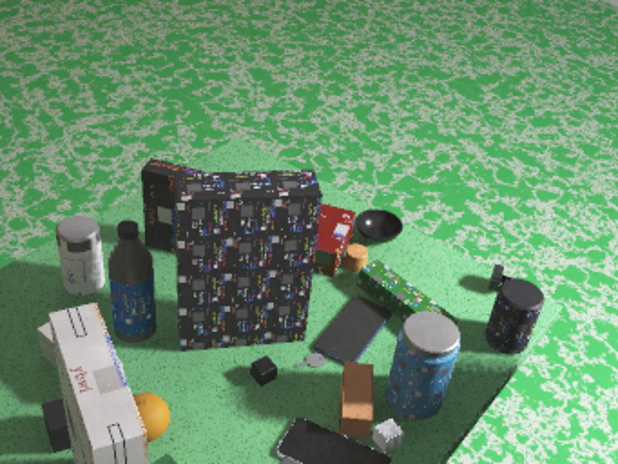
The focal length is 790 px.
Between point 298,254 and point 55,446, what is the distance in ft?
1.39

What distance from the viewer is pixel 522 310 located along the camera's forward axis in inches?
48.36

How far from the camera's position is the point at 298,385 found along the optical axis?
3.963ft

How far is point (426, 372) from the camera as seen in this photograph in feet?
3.61

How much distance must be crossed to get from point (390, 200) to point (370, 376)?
5.625ft

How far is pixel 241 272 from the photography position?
3.808 ft

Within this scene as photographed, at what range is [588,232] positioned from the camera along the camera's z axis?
280.2 centimetres

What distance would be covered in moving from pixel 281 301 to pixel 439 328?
25.0cm

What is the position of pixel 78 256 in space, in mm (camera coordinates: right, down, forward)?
(-361, 39, 1262)

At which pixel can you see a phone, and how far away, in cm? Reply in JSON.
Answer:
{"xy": [334, 457], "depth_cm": 110.0}

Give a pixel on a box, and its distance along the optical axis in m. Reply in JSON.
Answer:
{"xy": [356, 399], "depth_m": 1.141}

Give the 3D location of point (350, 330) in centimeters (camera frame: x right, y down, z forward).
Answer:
(6.9, 16.3, 129.7)

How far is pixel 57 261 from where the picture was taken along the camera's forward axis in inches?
54.27

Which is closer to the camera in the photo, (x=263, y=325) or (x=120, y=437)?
(x=120, y=437)

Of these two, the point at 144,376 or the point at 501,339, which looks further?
the point at 501,339

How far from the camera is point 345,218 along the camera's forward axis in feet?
4.77

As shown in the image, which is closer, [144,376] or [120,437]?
[120,437]

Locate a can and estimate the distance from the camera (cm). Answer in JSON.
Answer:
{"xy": [513, 316], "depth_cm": 124.0}

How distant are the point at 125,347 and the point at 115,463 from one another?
0.48 metres

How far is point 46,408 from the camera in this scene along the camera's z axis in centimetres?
107.8
